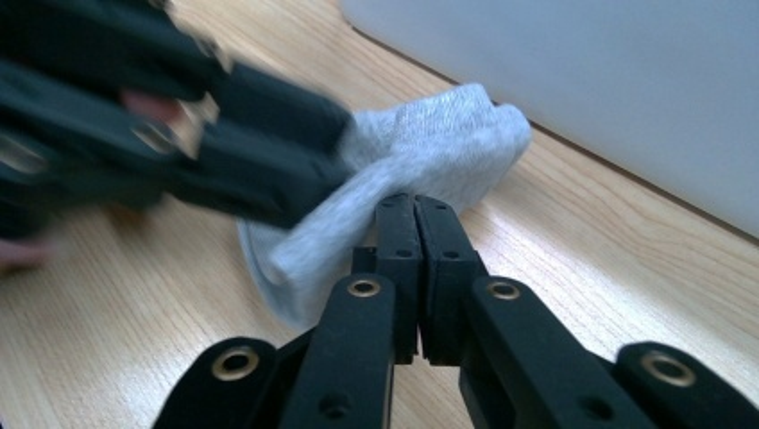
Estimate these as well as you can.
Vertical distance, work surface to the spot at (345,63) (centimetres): 0.0
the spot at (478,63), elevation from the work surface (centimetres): 1.9
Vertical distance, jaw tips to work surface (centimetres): 3.0
